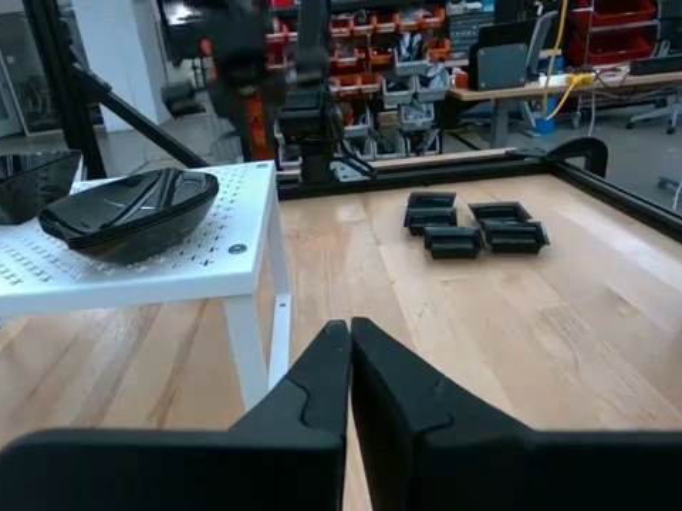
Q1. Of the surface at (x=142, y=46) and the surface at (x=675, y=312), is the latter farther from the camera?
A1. No

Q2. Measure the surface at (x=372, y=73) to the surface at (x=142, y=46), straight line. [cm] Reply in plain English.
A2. Roughly 304.9 cm in a straight line.

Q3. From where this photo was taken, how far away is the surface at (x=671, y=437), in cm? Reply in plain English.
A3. Approximately 3.8 cm.

